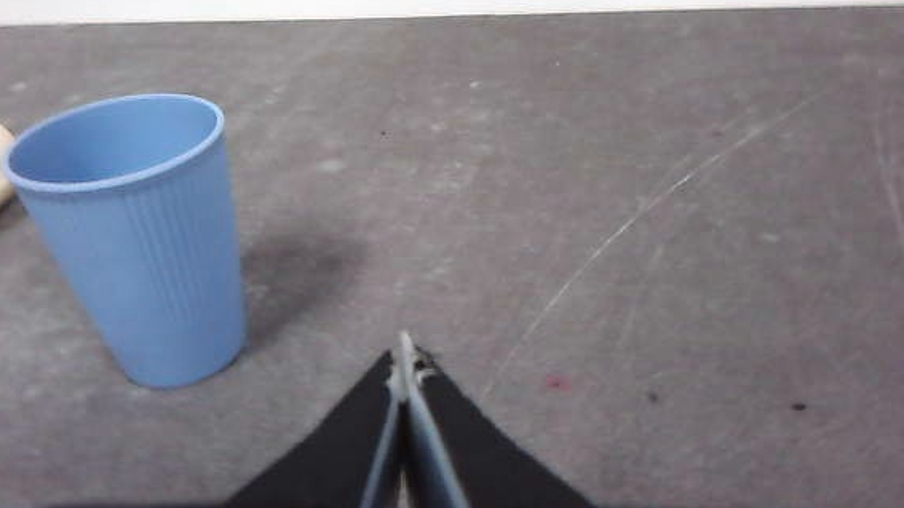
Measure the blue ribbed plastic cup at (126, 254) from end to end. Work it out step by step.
Physical size ~ 12.4 cm
Edge pixels: (108, 100), (142, 384)
Size in pixels = sqrt((142 - 108)**2 + (384 - 100)**2) = 286 px
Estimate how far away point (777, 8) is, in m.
0.67
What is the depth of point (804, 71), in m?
0.54
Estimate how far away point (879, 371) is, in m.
0.29
